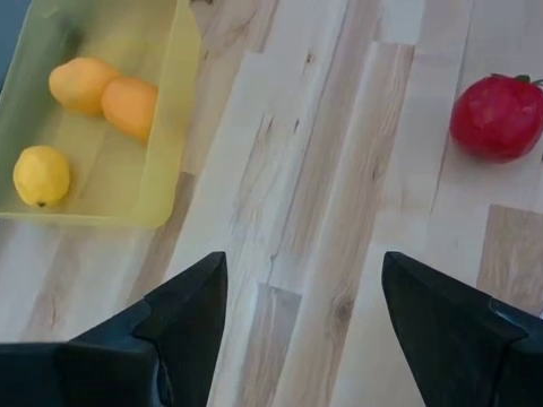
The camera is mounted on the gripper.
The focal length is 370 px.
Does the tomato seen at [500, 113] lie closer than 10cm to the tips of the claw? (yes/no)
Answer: No.
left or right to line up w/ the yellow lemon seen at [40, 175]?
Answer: Left.
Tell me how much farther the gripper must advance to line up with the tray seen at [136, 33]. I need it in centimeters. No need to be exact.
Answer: ~39cm.
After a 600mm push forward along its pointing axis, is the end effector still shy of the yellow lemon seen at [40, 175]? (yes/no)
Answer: No.
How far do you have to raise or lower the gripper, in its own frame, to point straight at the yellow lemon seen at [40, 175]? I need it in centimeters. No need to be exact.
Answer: Down: 4cm.
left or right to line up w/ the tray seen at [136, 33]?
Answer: Left.
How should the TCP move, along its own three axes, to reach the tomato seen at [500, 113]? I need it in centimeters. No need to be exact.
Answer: Right: 15cm / up: 3cm / forward: 17cm.
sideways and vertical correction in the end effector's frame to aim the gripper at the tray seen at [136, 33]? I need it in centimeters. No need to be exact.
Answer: Left: 18cm / up: 10cm.
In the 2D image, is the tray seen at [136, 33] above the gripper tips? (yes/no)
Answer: Yes.
